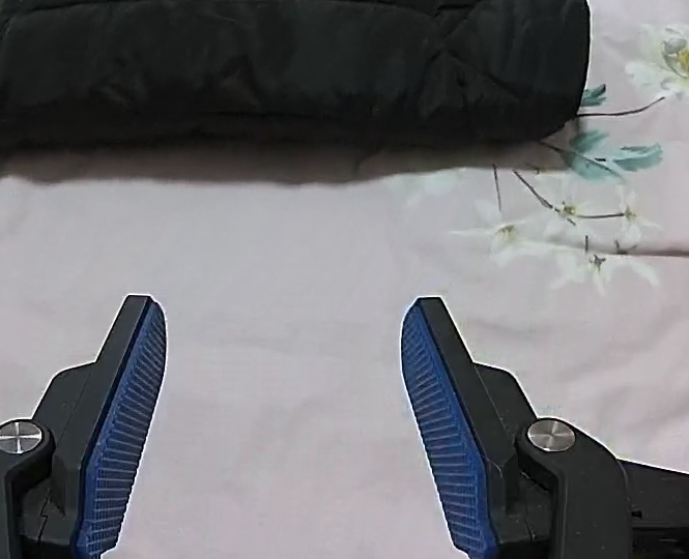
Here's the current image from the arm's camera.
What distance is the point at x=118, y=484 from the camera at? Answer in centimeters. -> 8.4 centimeters
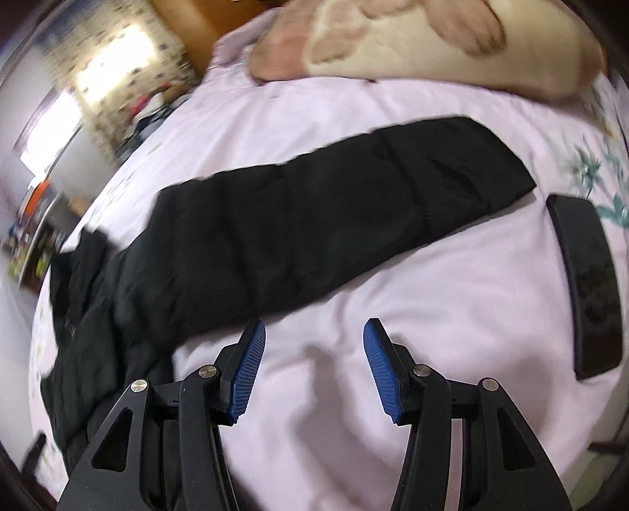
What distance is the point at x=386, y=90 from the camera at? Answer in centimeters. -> 22.5 centimeters
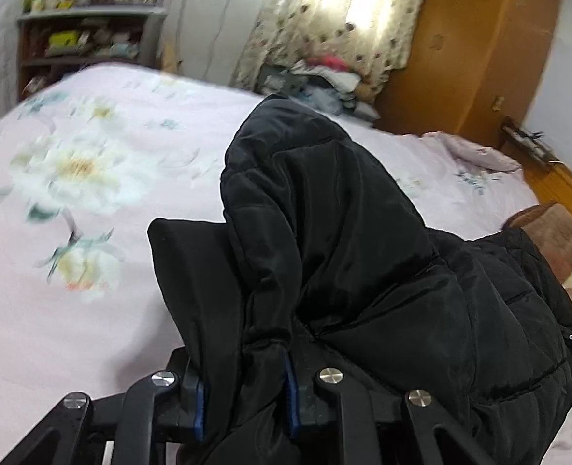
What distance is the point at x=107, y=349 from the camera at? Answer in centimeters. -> 18.5 centimeters
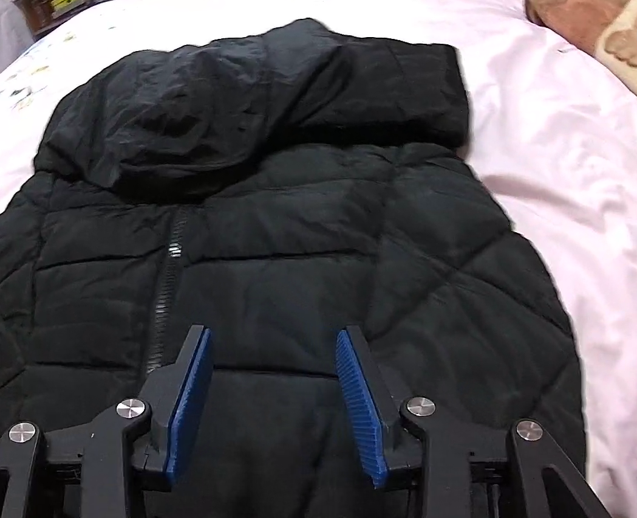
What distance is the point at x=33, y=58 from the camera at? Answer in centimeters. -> 61.7 centimeters
